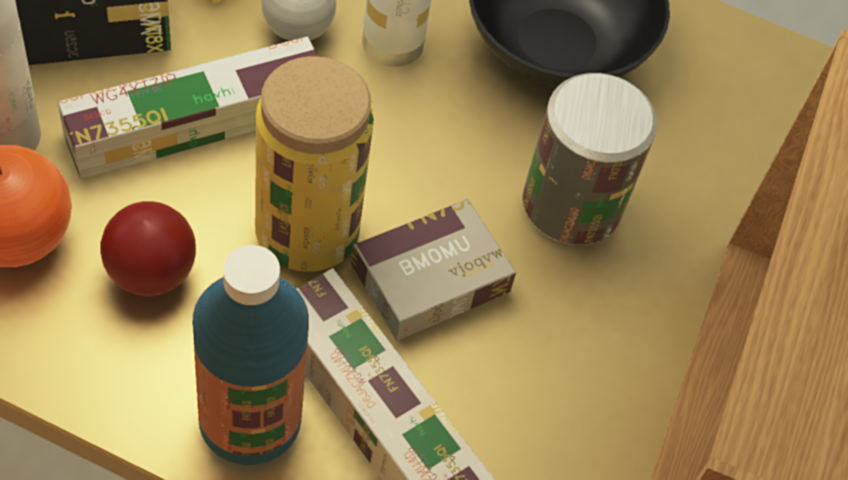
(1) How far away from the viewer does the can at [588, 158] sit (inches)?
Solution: 36.2 inches
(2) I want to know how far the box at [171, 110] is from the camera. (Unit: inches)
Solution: 38.8 inches
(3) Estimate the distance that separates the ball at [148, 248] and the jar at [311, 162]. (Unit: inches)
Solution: 5.0 inches
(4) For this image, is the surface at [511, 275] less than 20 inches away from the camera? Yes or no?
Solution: no
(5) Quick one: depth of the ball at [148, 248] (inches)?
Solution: 35.5 inches
